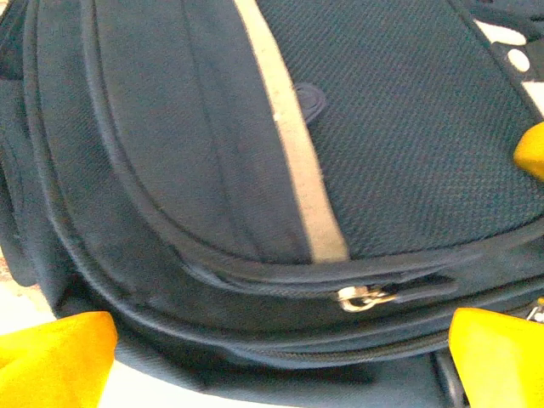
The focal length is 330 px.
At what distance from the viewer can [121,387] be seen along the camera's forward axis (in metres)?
0.21

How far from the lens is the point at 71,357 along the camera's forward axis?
0.248ft

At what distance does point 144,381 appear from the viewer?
20.7 centimetres

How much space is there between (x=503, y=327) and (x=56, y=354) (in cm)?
10.0

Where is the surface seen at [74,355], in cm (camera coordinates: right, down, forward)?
(-4.5, 3.5, 7.6)

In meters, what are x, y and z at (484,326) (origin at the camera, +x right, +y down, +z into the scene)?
(0.050, 0.029, 0.078)

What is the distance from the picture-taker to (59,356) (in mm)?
71

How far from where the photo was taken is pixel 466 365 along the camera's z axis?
8.5 cm

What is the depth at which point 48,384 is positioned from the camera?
0.223ft

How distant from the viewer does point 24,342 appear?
0.07m

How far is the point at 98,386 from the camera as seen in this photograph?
0.283 feet

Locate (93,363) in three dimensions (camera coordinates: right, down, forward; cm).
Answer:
(-4.5, 4.0, 8.4)

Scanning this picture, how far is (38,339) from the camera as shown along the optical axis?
75mm
